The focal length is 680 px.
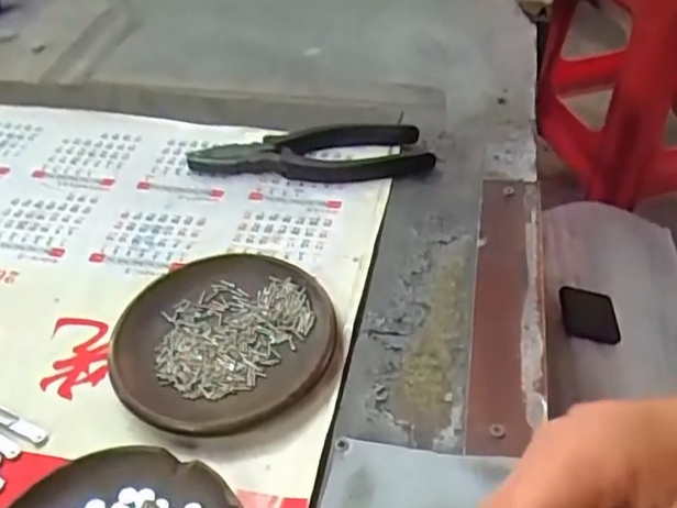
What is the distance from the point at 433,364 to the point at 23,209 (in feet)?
0.986

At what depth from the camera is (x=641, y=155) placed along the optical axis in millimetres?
1172

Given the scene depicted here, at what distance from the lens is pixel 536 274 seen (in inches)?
15.48

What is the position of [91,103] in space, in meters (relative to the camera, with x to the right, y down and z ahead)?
(-0.209, -0.127, 0.578)

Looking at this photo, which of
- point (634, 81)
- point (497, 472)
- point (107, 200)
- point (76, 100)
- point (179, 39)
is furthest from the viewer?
point (634, 81)

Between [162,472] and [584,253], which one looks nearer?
[162,472]

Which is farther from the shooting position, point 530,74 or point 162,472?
point 530,74

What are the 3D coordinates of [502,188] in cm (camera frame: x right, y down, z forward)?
(10.8, -4.3, 44.8)

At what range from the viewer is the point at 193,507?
29.3 cm

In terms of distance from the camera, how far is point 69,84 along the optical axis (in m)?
0.591

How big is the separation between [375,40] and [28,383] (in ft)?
1.338

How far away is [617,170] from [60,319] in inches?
40.87

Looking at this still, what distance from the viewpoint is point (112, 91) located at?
1.924ft

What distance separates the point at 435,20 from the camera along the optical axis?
25.15 inches

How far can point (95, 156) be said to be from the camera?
1.673 ft

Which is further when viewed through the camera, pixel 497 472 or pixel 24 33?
pixel 24 33

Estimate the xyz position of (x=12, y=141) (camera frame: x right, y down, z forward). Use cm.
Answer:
(-25.2, -8.7, 52.9)

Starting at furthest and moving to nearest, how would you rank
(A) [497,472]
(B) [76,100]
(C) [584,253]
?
(C) [584,253]
(B) [76,100]
(A) [497,472]

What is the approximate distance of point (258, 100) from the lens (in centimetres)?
55.6

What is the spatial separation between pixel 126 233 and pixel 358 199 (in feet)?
0.500

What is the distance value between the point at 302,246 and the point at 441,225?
0.088m

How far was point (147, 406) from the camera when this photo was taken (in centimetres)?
32.7

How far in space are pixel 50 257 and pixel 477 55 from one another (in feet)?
1.269
